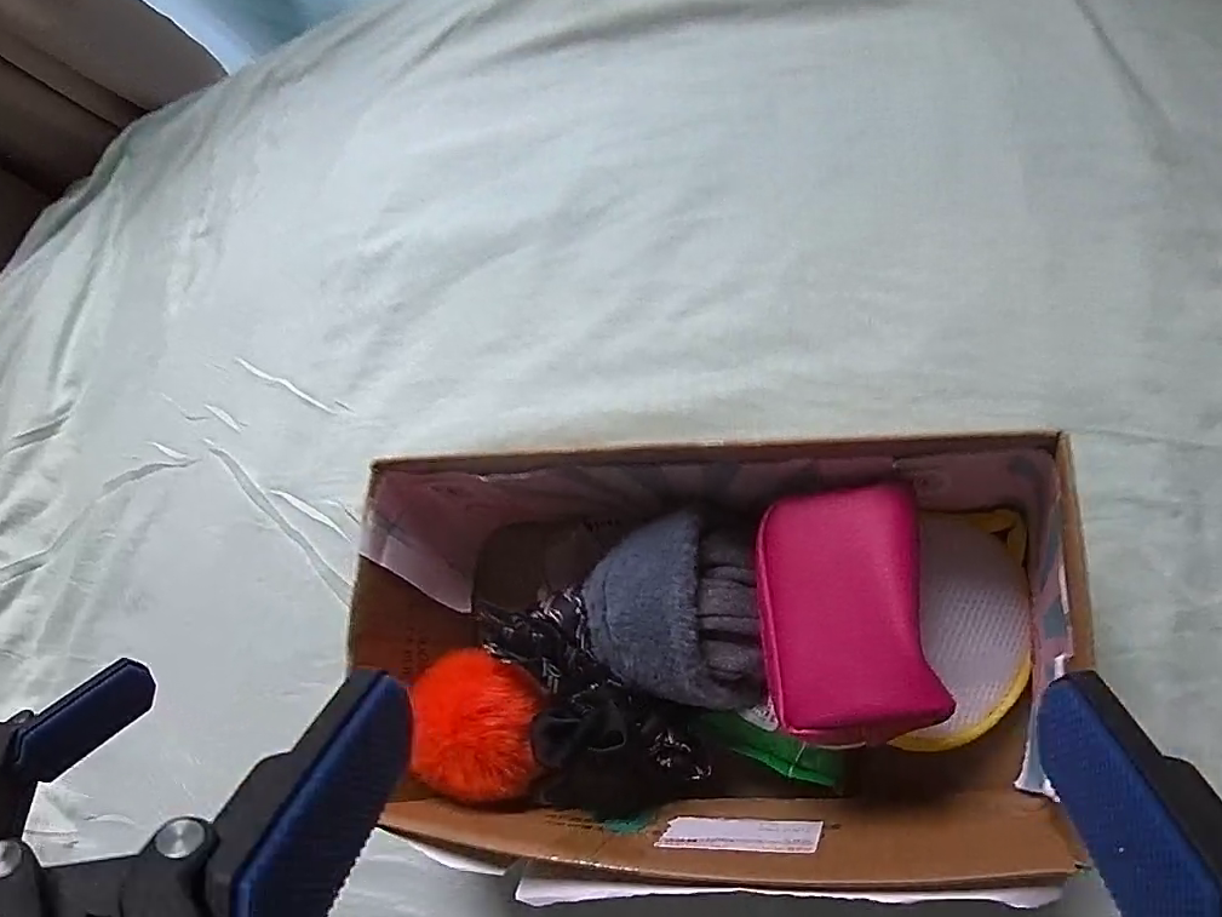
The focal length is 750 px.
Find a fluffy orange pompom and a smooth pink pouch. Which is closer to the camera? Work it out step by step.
Fluffy orange pompom: pixel (472, 703), depth: about 31.3 cm
Smooth pink pouch: pixel (849, 676), depth: about 26.4 cm
Comparison: 26.4 < 31.3
Answer: smooth pink pouch
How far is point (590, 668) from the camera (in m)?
0.32
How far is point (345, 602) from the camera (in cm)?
43.0
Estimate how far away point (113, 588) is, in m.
0.51
